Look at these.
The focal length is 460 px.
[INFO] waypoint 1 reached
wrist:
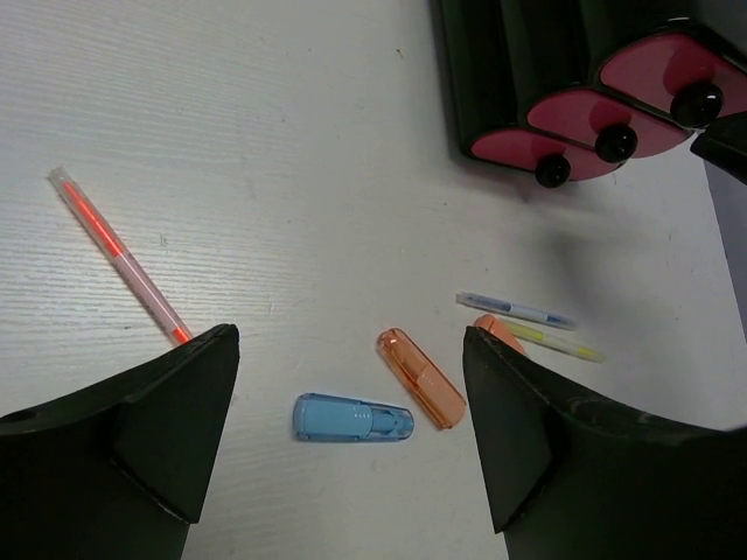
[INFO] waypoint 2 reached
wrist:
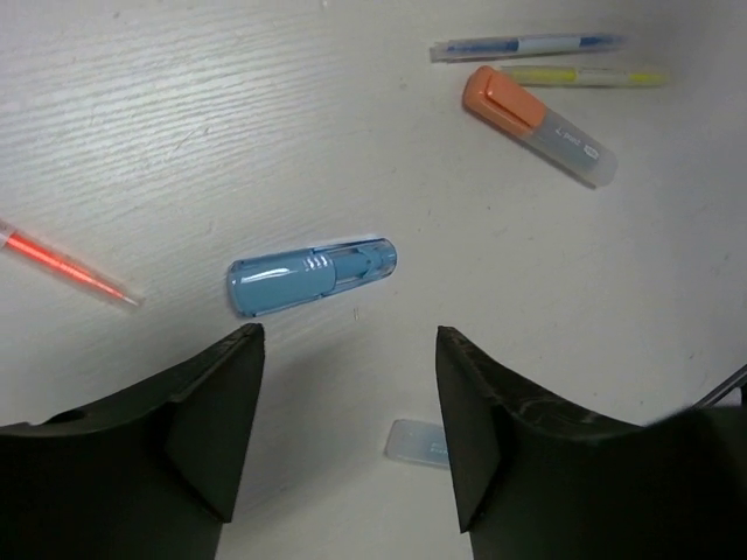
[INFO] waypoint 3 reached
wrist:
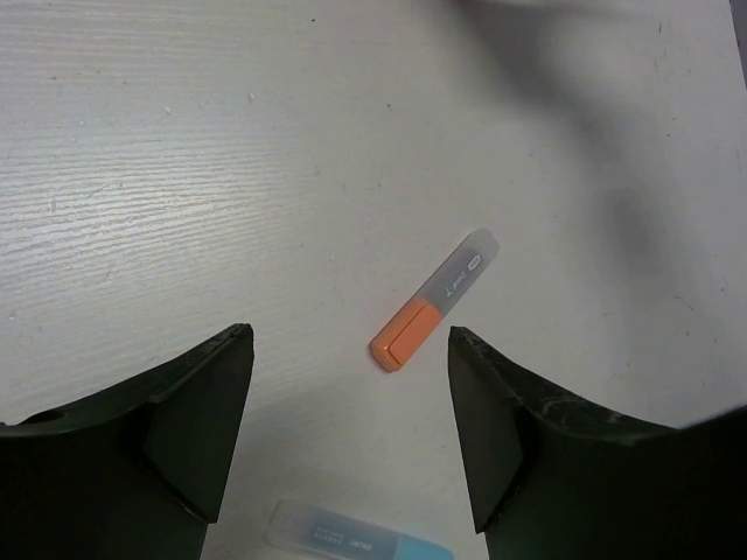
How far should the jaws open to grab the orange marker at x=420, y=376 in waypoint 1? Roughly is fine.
3 centimetres
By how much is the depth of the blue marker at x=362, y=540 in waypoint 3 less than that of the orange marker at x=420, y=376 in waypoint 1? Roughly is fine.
7 centimetres
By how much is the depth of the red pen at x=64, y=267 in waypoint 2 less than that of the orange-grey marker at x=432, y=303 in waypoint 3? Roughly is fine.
10 centimetres
